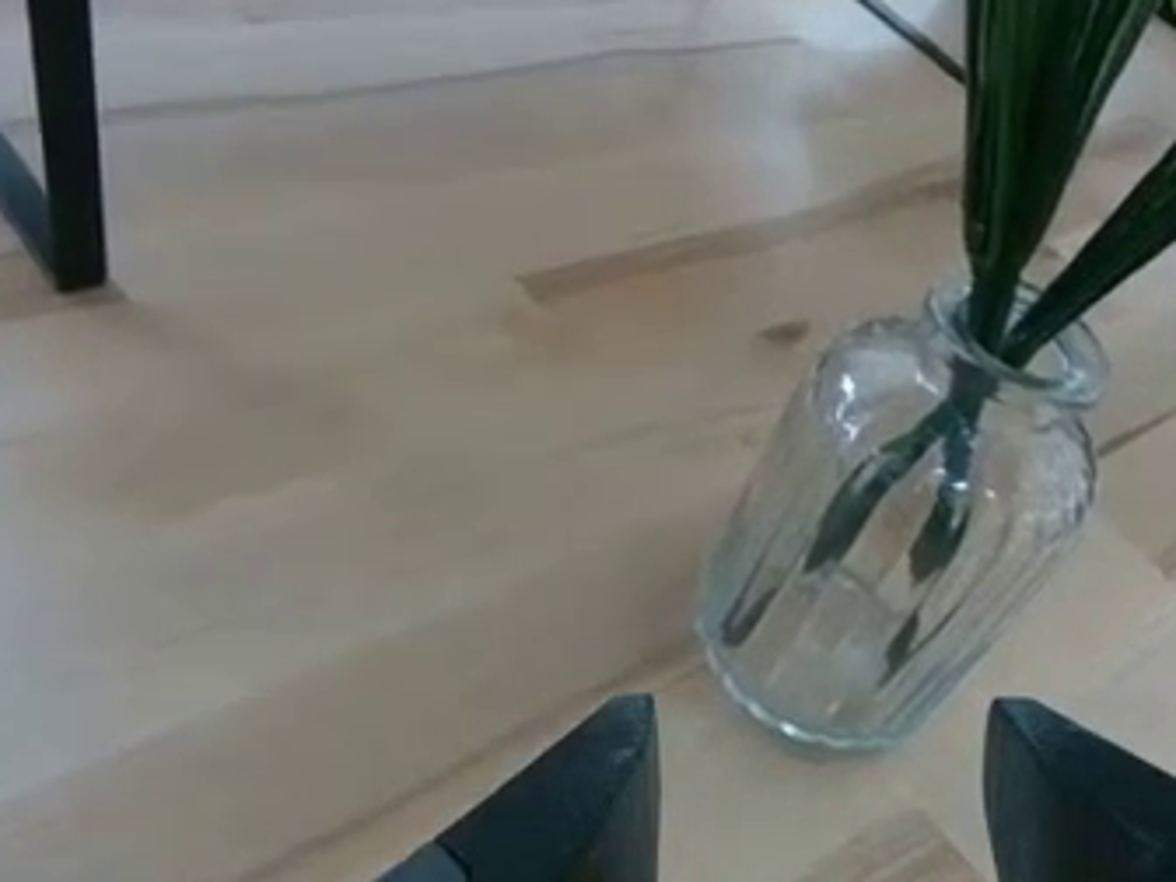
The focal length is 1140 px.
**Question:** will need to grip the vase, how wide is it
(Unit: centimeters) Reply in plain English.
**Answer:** Approximately 5.7 centimeters.

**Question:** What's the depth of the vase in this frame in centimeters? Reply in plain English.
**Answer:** Roughly 19.9 centimeters from the viewpoint.

